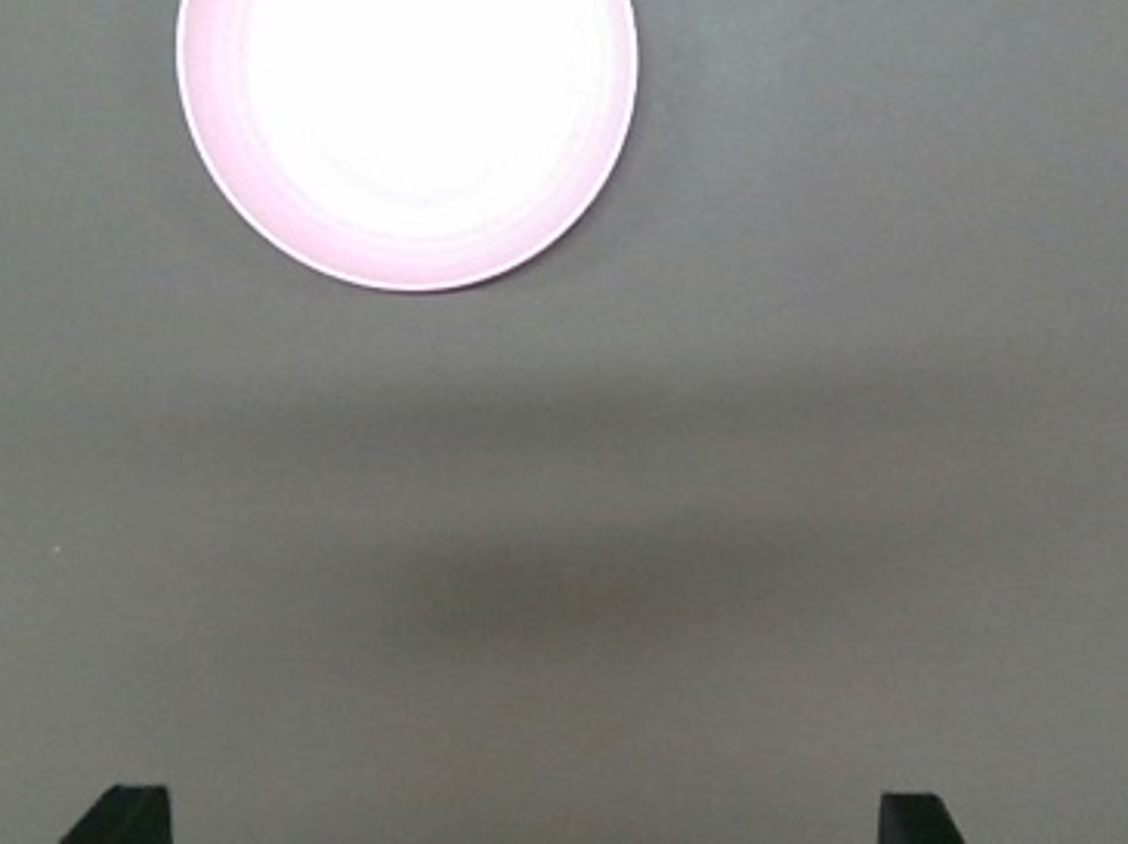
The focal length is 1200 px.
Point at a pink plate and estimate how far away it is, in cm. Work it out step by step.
Position in the image: (406, 38)
Edges: (177, 55), (635, 55)
Span in pixels = 635 − 177 = 458 px
Physical span ≈ 19.7 cm
Depth = focal length × physical span / span in pixels = 1200 × 19.7 / 458 = 51.6 cm
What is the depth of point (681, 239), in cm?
54.8
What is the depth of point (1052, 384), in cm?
56.0
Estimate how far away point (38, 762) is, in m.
0.59
